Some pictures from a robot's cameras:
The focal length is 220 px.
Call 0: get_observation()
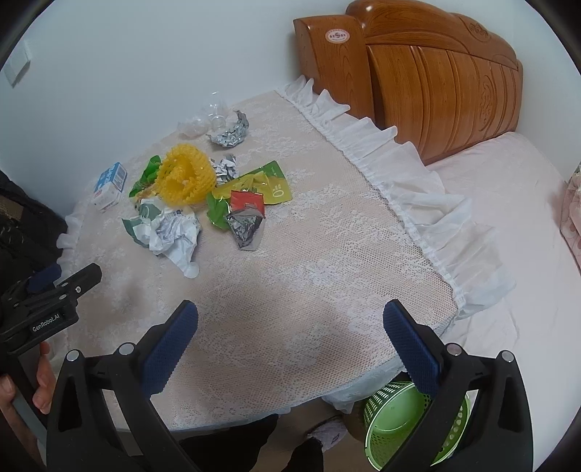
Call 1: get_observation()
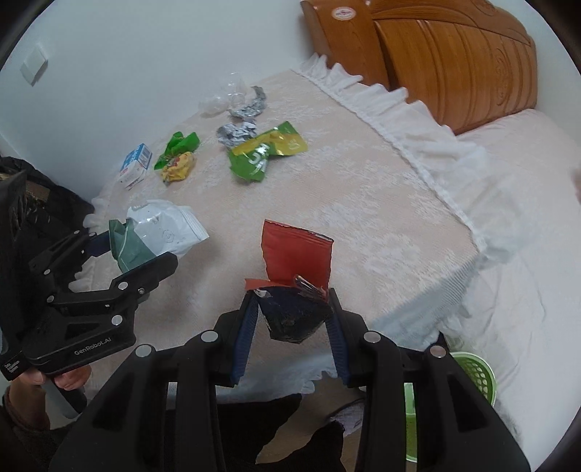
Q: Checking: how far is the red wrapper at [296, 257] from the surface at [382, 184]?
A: 0.152 m.
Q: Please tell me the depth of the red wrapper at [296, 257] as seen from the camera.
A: 0.116 m.
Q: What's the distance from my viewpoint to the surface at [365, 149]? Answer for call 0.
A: 0.292 m.
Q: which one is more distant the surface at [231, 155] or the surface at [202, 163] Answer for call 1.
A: The surface at [202, 163].
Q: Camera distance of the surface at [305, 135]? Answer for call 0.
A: 0.345 m.
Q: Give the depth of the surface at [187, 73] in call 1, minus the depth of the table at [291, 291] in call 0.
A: 0.172 m.
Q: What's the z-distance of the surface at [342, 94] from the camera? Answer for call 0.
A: 0.417 m.
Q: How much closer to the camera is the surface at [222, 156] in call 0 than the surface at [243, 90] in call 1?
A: 0.060 m.
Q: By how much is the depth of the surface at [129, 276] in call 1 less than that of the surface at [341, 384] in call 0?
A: 0.045 m.
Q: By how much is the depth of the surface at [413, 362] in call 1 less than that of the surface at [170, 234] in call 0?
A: 0.181 m.
